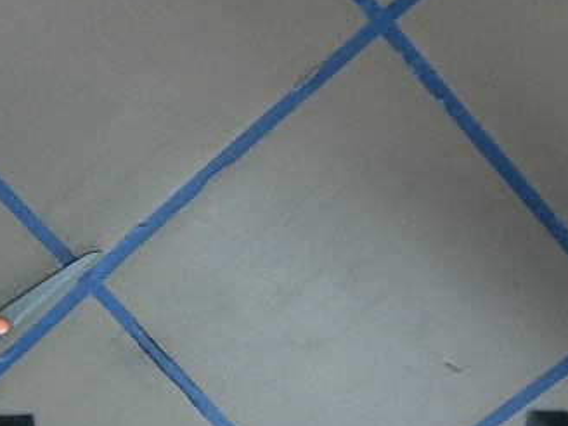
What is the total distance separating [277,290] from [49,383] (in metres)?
0.16

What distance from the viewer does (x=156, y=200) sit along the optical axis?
49.3 cm

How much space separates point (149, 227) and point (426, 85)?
186 millimetres

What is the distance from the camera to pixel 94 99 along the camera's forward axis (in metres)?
0.48

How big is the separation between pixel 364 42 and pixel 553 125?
4.75 inches

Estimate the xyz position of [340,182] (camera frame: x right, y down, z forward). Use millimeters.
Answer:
(33, -18, 492)

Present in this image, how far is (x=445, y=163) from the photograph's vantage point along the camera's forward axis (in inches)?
19.31

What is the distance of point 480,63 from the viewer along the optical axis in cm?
47.9

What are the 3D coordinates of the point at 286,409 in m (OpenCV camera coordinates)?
(0.001, 0.126, 0.519)

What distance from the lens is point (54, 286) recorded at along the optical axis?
501 millimetres

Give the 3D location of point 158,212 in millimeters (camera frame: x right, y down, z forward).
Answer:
(-77, -1, 494)

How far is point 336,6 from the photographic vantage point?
472 mm

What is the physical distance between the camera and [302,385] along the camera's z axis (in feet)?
1.69

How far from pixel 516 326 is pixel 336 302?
11.1 cm

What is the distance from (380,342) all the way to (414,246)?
0.210 ft

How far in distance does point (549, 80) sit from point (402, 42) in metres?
0.09

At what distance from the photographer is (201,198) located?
493 millimetres

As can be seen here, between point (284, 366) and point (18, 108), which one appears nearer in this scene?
point (18, 108)

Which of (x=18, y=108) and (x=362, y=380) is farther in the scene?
(x=362, y=380)

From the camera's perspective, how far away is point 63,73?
1.568 feet

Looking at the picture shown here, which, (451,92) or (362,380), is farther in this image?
(362,380)
